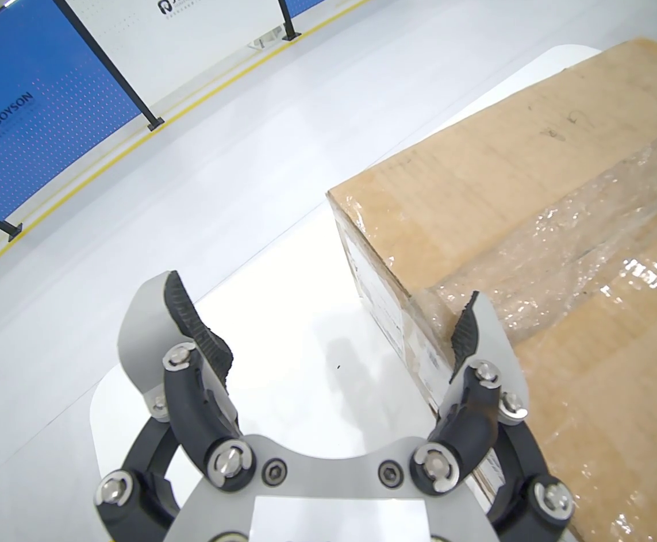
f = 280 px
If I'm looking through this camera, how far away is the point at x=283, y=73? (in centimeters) Somewhere near 210.5 centimeters.
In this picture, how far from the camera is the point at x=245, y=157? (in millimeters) It's 1675 millimeters away.
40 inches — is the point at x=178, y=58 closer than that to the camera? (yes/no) no
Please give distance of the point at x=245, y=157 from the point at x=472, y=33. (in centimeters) The distance is about 168.8 centimeters.
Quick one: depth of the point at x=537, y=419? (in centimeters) Maybe 9.6 centimeters.
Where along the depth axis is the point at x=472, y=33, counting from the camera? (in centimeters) I'd say 174.4 centimeters.
